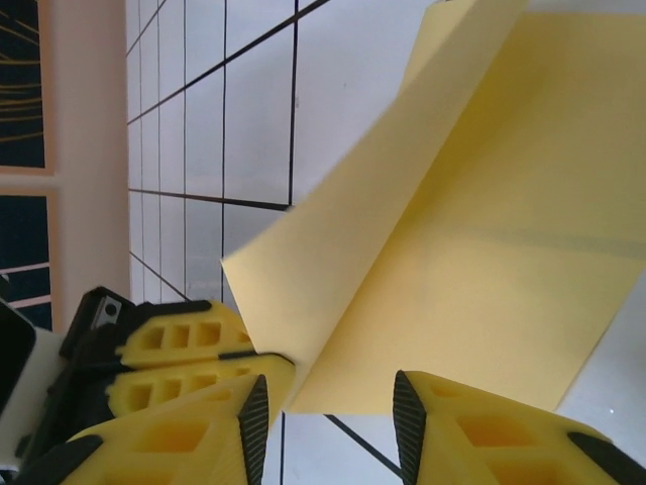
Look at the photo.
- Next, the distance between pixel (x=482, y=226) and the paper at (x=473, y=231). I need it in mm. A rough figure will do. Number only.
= 4
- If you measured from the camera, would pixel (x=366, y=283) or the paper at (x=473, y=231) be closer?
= paper at (x=473, y=231)
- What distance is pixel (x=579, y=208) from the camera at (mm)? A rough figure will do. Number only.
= 102
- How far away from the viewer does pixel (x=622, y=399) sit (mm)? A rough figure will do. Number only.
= 96
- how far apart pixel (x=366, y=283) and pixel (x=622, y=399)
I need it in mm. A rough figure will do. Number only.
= 95
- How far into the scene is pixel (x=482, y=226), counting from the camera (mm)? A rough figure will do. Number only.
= 125
